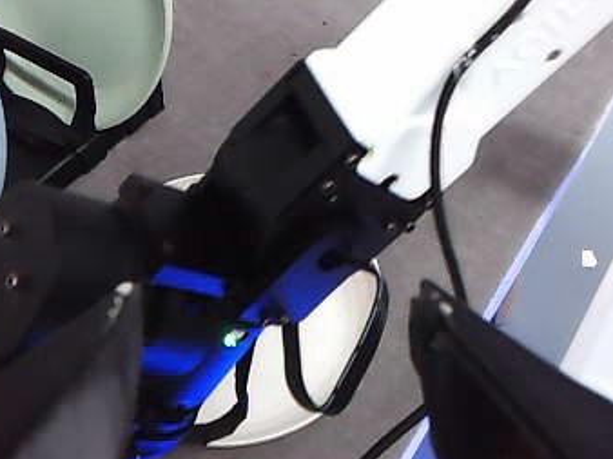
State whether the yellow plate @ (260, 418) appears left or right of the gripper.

left

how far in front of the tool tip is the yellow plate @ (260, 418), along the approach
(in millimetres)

285

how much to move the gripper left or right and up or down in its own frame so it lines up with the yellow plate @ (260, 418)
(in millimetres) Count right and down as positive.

(-10, 251)

